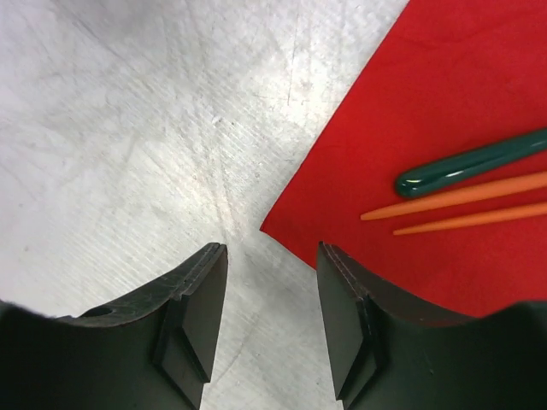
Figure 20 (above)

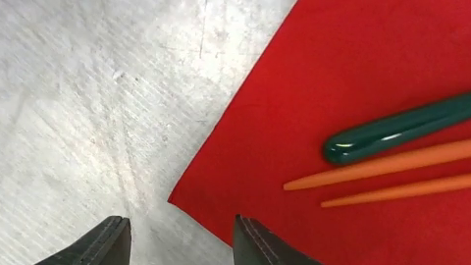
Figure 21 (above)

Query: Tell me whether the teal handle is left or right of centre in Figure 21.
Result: right
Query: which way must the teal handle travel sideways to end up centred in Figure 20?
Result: left
